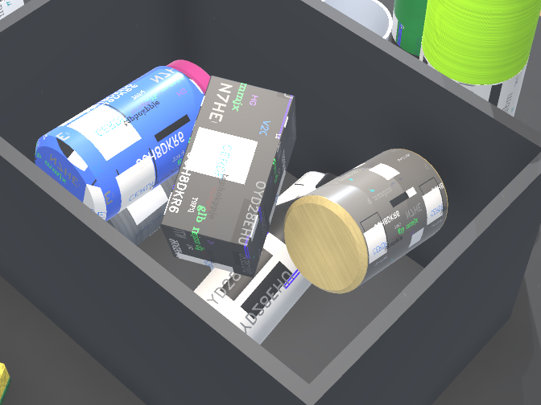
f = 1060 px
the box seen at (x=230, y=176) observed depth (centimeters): 72.0
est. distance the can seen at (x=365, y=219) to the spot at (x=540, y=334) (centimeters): 24.6
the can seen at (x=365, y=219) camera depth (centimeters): 71.7
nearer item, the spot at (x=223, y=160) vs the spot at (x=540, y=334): spot at (x=223, y=160)
